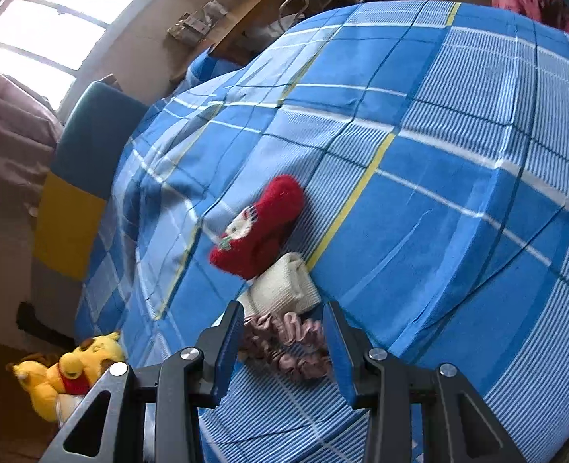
(1) What's the range from the camera to the spot at pixel 320,315, in cm?
Solution: 16.4 centimetres
(2) How far is the spot at pixel 225,76 from where the picture was taken, in cm?
Solution: 50.3 centimetres
(3) How far away from the viewer does the spot at pixel 433,165 sit, in cm?
Solution: 14.1 centimetres
(4) Please verify whether the lens is less than 20 centimetres from the spot at pixel 480,287.
Solution: Yes
